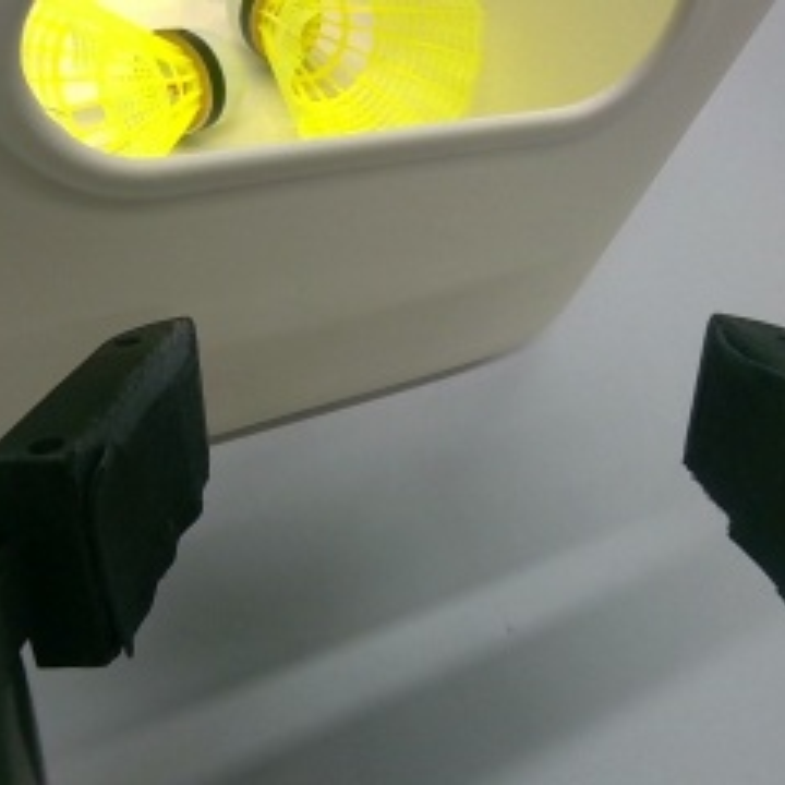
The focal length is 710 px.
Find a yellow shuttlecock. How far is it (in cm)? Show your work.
Pixel: (371, 57)
Edges: (273, 68), (479, 68)
Size in the image = 479 - 273 = 206 px
True size ≈ 6.2 cm
Distance = focal length × true size / size in the image = 710 × 6.2 / 206 = 21.4 cm
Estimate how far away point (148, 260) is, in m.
0.10
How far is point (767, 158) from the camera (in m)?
0.28
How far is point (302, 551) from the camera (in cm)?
15.4
